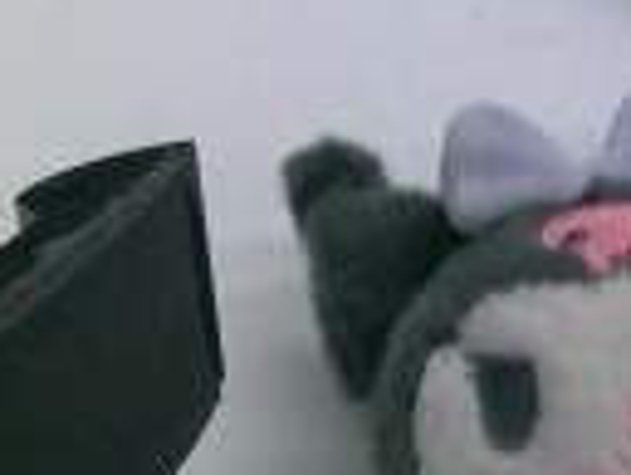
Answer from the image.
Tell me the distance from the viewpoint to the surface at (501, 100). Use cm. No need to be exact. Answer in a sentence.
The photo places the surface at (501, 100) at a depth of 23cm.

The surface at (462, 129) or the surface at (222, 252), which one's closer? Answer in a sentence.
Comparing the surface at (222, 252) and the surface at (462, 129), the smaller distance from the camera belongs to the surface at (462, 129).

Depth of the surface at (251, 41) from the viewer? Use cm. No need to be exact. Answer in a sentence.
The scene depth at the surface at (251, 41) is 25cm.

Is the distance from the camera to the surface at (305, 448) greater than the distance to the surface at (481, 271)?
Yes

